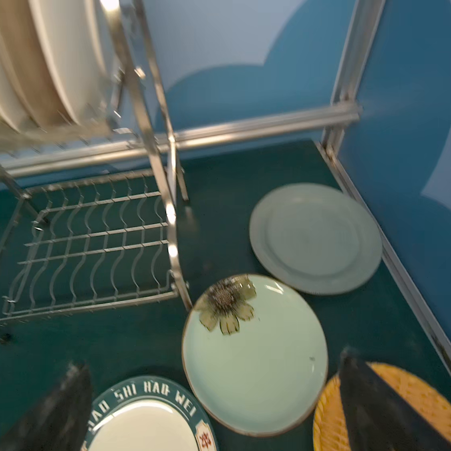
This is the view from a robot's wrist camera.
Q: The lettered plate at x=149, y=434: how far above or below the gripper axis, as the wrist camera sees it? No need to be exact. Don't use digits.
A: Down by twenty-nine centimetres.
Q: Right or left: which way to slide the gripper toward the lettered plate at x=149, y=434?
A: Left.
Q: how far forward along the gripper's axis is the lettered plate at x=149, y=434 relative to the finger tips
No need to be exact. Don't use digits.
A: Fourteen centimetres.
